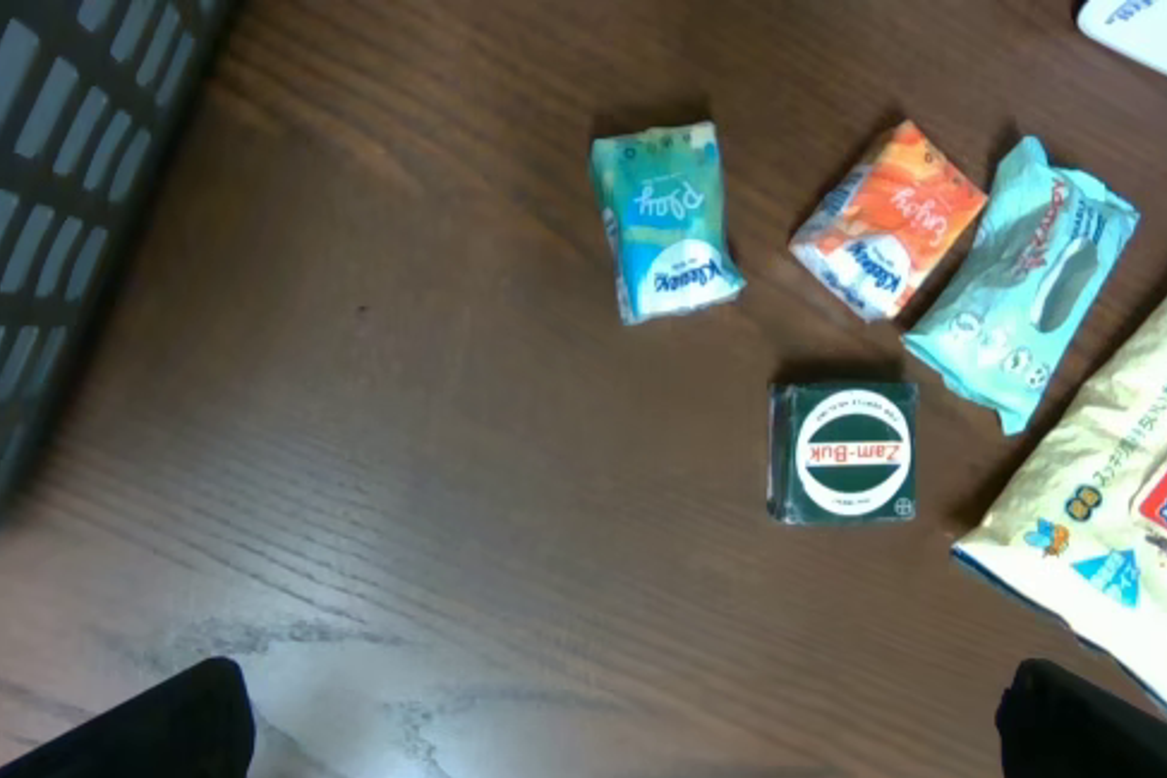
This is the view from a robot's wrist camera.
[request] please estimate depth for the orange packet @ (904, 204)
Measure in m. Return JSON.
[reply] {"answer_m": 0.332}
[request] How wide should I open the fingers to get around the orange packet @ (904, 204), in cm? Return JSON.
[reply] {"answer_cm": 7.3}
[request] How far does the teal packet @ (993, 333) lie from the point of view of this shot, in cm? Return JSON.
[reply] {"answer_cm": 34.1}
